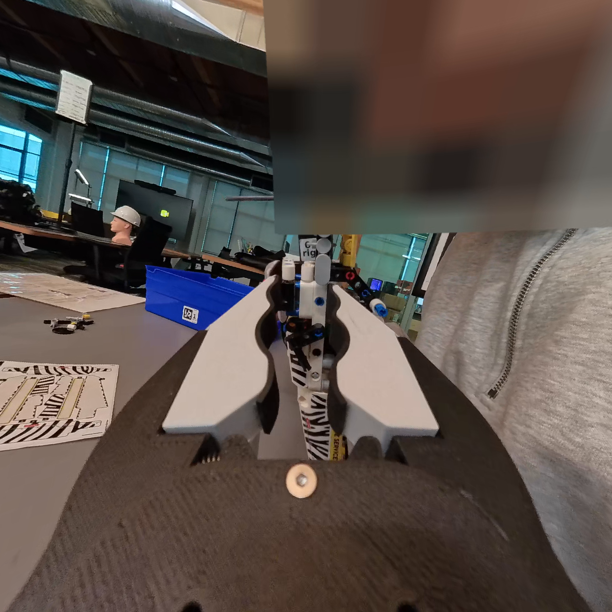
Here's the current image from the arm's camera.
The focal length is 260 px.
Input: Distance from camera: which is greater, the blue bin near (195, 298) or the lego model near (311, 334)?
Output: blue bin
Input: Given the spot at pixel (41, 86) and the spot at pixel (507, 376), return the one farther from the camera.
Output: spot at pixel (41, 86)
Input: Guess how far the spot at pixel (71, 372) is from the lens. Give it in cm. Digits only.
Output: 28.8
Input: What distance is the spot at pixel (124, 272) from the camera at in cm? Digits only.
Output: 209.2
